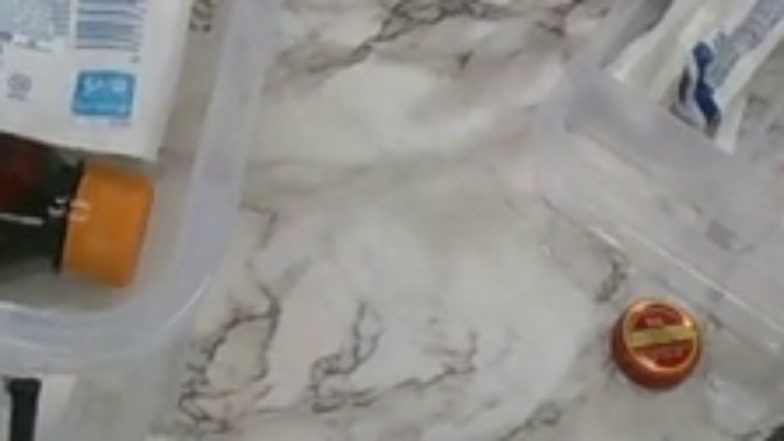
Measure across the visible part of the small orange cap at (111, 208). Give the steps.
Real span ≈ 2.8 cm
Opposite edges: (94, 278), (122, 166)
Span in pixels = sqrt((122 - 94)^2 + (278 - 166)^2) = 115 px
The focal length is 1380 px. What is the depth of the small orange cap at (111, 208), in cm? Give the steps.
Depth = focal length * real span / span in pixels = 1380 * 2.8 / 115 = 33.6 cm
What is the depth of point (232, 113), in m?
0.252
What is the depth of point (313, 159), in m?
0.393
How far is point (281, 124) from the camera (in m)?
0.395
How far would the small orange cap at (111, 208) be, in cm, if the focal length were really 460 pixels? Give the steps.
Depth = focal length * real span / span in pixels = 460 * 2.8 / 115 = 11.2 cm
